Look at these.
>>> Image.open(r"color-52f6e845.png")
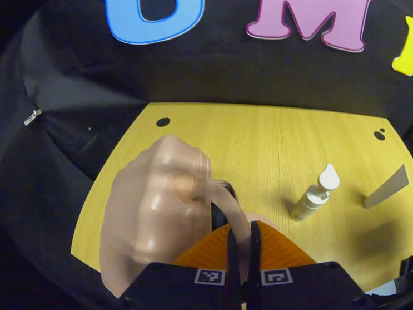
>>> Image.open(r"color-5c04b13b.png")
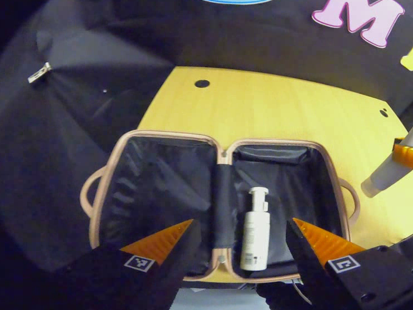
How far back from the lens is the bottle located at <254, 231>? 27.1 cm
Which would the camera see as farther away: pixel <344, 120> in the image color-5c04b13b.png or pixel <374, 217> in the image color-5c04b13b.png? Pixel <344, 120> in the image color-5c04b13b.png
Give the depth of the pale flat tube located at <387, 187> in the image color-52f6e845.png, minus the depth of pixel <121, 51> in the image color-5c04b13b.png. -26.5 cm
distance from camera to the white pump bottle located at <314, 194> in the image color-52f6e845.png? 25.7 cm
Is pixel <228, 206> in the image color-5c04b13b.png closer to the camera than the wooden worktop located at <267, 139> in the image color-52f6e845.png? Yep
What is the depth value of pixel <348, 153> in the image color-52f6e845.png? 43.4 cm
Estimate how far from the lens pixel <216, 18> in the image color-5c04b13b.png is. 38.2 cm
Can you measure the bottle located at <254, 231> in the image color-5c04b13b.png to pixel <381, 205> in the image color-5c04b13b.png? 39.9 cm
